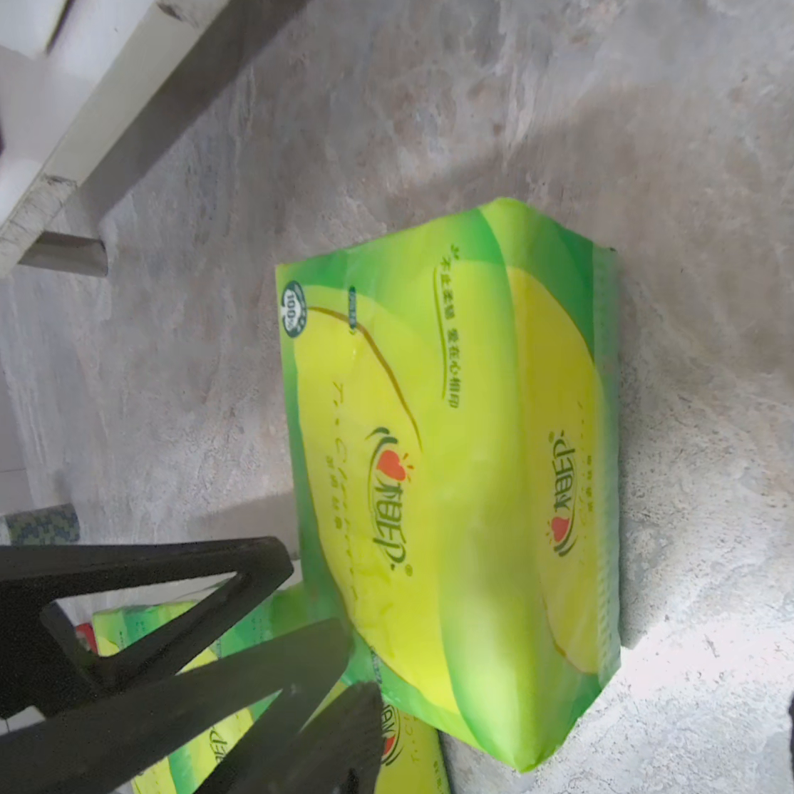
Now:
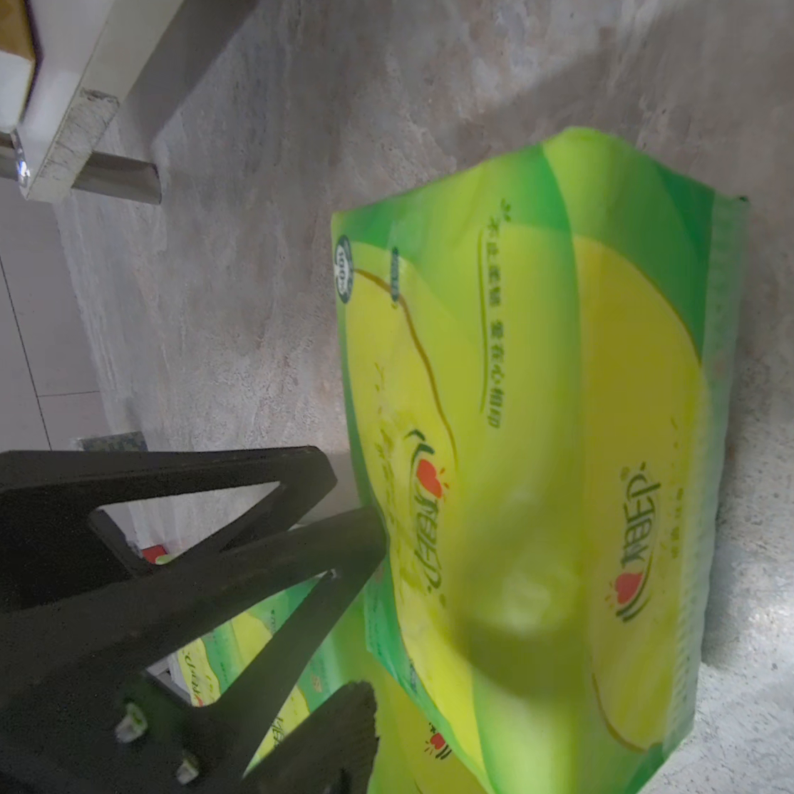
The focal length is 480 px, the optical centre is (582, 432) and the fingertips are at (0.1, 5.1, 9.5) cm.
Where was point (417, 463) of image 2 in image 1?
[379, 456]
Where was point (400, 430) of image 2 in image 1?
[360, 433]
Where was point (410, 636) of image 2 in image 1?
[368, 625]
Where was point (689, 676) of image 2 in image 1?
[610, 617]
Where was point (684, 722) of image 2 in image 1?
[612, 659]
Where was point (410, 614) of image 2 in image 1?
[367, 604]
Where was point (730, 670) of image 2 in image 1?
[634, 629]
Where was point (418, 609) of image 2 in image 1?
[378, 593]
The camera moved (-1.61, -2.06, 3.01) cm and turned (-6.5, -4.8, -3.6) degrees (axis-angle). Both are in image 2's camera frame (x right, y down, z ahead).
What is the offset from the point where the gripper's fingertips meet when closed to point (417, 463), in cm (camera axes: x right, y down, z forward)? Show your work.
Match in image 1: (379, 456)
Lens distortion: small
With the camera's turn undone = (379, 456) rotated by (6.5, 4.8, 3.6) degrees = (425, 390)
Disparity in y = 390 − 463 = -73 px
Pixels from centre = 390 − 432 = -42 px
Depth = (focal length × move down − pixels from centre × move ahead) / disparity = (480 × (-2.06) − (-42) × 3.01) / (-73) = (-988.8 − (-126.42)) / (-73) = -862.38 / (-73) = 11.8 cm
Right of the camera = (x − centre x) × depth / focal length = (417 − 582) × 11.8 / 480 = -4.1 cm
Down from the camera = (y − centre y) × depth / focal length = (463 − 432) × 11.8 / 480 = 0.8 cm
From the fingertips = (right, down, depth) − fingertips = (-4.1, 0.8, 11.8) − (0.1, 5.1, 9.5) = (-4.2, -4.3, 2.3) cm
If I closed now, would that point be between the fingertips? no
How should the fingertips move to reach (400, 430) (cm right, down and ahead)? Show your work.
Match in image 1: (360, 433)
Lens distortion: small
With the camera's turn undone = (360, 433) rotated by (6.5, 4.8, 3.6) degrees = (408, 367)
Disparity in y = 367 − 430 = -63 px
Pixels from centre = 367 − 432 = -65 px
Depth = (focal length × move down − pixels from centre × move ahead) / disparity = (480 × (-2.06) − (-65) × 3.01) / (-63) = (-988.8 − (-195.65)) / (-63) = -793.15 / (-63) = 12.6 cm
Right of the camera = (x − centre x) × depth / focal length = (400 − 582) × 12.6 / 480 = -4.8 cm
Down from the camera = (y − centre y) × depth / focal length = (430 − 432) × 12.6 / 480 = -0.1 cm
From the fingertips = (right, down, depth) − fingertips = (-4.8, -0.1, 12.6) − (0.1, 5.1, 9.5) = (-4.9, -5.2, 3.1) cm
If I closed now, would that point be between the fingertips? no
